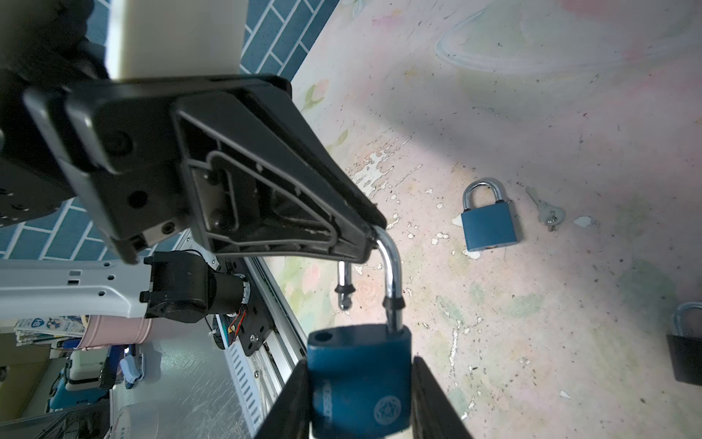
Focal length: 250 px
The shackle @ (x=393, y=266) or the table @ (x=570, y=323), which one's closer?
The shackle, by the look of it.

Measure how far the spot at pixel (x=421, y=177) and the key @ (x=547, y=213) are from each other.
About 13.6 centimetres apart.

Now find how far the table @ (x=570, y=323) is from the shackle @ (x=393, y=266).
That's roughly 22.0 centimetres.

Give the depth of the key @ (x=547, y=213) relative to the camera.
Estimated at 23.7 centimetres.

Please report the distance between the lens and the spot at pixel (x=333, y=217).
Somewhere near 9.0 centimetres.

